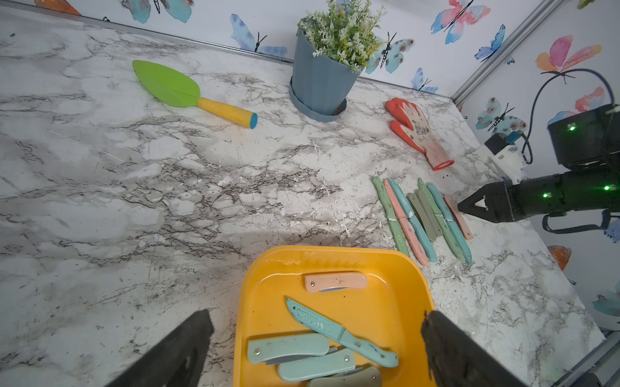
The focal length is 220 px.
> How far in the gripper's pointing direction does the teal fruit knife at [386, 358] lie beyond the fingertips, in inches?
3.9 inches
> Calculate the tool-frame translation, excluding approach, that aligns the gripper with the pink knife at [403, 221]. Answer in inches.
6.6 inches right, 5.2 inches down
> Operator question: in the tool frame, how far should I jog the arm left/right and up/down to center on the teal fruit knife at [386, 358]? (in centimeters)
9.4 centimeters right, 20.9 centimeters down
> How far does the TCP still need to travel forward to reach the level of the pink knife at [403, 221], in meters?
0.278 meters
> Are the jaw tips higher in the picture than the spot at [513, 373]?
yes
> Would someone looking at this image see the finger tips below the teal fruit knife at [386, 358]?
no
